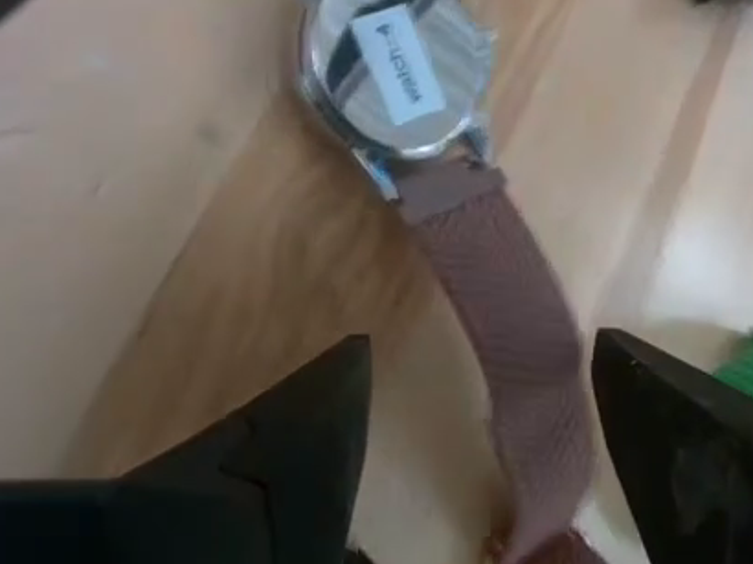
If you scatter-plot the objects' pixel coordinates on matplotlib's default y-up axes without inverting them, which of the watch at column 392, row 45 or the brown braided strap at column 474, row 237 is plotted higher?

the brown braided strap

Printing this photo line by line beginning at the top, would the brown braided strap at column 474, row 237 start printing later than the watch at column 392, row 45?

yes

